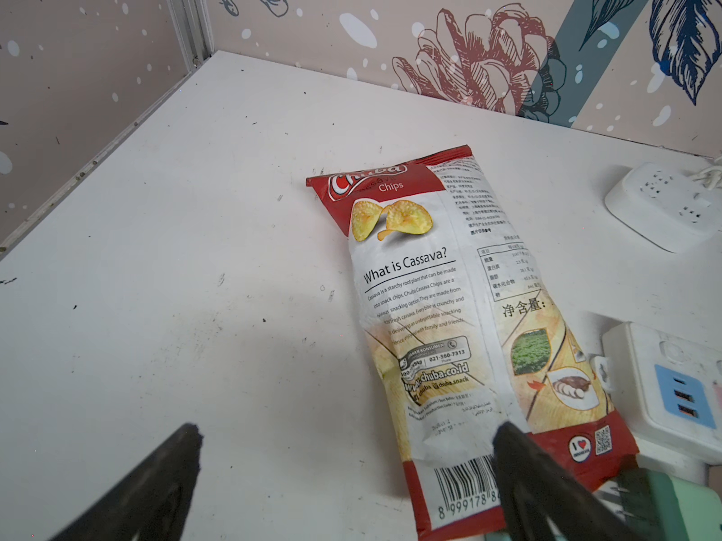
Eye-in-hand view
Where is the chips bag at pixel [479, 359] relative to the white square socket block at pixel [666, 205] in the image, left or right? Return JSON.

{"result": "left"}

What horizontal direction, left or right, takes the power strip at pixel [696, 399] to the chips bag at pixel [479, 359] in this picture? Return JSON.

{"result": "left"}

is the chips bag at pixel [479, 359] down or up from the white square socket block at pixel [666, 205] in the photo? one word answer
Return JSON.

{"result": "down"}

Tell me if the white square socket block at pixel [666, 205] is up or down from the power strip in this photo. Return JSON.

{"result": "up"}

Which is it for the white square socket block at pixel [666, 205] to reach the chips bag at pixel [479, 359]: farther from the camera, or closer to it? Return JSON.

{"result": "closer"}

